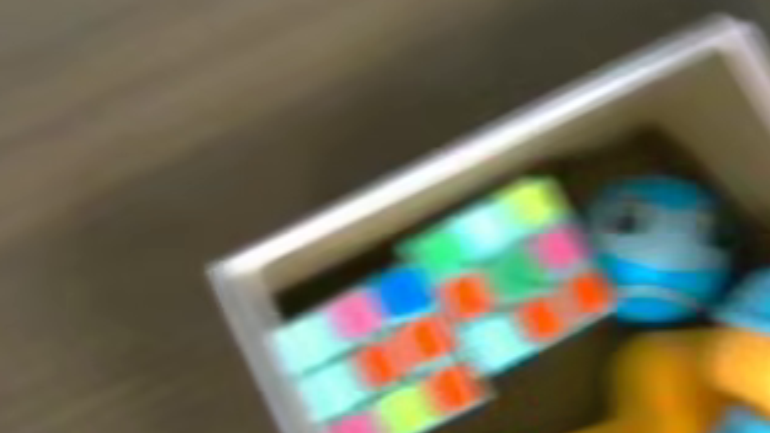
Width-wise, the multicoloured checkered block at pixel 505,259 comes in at 5.7 centimeters.
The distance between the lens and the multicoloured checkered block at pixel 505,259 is 29.2 centimeters.
